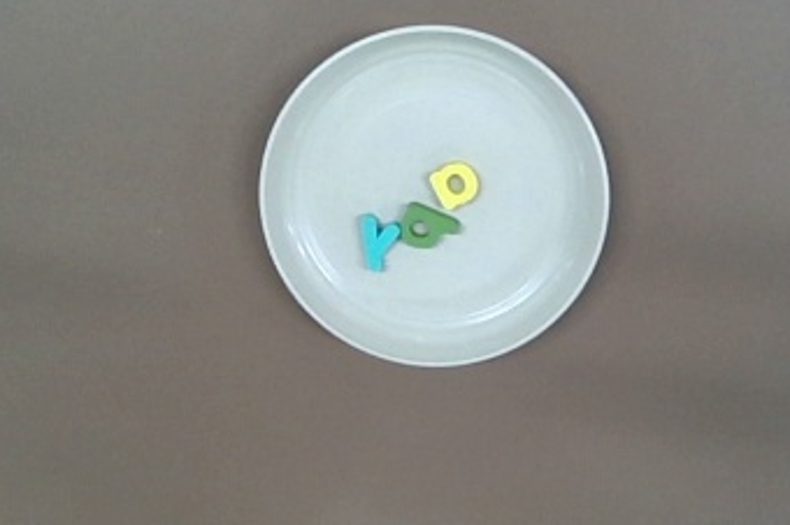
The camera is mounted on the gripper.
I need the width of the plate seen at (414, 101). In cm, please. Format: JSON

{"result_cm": 19.7}

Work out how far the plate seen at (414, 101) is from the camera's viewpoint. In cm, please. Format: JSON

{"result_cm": 51.3}

